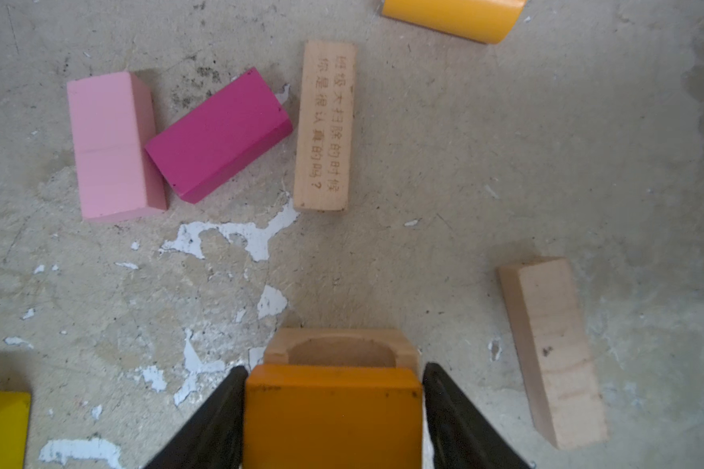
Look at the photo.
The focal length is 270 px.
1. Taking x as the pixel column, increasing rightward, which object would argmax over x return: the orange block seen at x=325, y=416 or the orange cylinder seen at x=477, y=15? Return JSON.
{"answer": "the orange cylinder"}
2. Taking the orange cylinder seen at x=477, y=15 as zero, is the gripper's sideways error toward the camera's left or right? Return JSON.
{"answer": "left"}
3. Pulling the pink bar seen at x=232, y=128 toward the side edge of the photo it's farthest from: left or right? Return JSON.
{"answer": "right"}
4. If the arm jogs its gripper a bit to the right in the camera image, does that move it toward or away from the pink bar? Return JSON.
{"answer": "away from"}
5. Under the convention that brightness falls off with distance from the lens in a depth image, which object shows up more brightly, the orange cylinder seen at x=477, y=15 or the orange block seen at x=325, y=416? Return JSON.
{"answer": "the orange block"}
